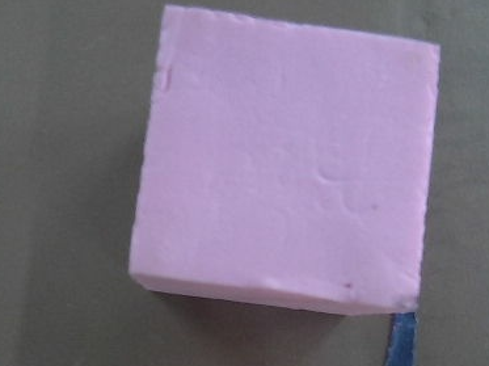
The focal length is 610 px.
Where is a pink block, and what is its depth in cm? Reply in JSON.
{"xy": [285, 172], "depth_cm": 13.0}
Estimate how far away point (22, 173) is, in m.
0.183
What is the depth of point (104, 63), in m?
0.189
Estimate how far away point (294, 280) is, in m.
0.128
